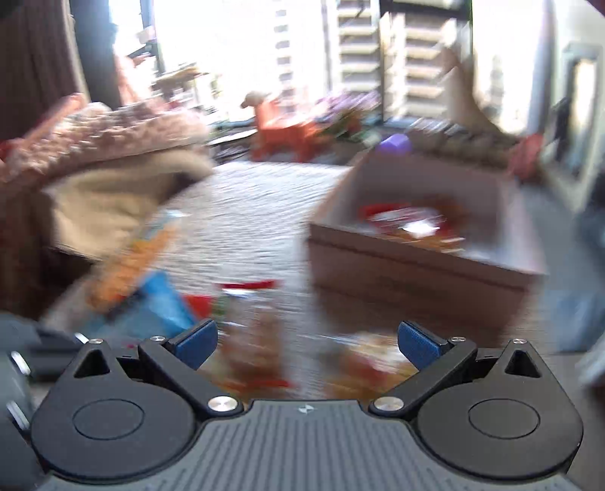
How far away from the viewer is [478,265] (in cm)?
17.0

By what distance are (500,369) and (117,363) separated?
0.110 m

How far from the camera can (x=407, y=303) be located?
0.716ft

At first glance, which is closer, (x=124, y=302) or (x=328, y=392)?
(x=328, y=392)

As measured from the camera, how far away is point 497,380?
2.21 inches

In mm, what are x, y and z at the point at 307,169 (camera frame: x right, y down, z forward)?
(3, -146, 467)

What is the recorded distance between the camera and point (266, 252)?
30.5cm

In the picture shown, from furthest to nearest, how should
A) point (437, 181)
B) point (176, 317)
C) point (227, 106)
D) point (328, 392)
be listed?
point (227, 106) > point (437, 181) > point (176, 317) > point (328, 392)

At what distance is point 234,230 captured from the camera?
1.129 feet

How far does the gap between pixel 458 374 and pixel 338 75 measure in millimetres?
2464

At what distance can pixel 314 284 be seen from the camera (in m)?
0.257

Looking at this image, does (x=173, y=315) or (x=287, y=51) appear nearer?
(x=173, y=315)

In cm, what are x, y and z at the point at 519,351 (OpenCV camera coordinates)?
(7.0, 3.2, 6.9)

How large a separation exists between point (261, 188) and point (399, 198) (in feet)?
0.680

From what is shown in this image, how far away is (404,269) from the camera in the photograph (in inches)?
7.89

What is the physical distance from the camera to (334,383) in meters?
0.185

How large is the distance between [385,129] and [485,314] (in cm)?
200.8
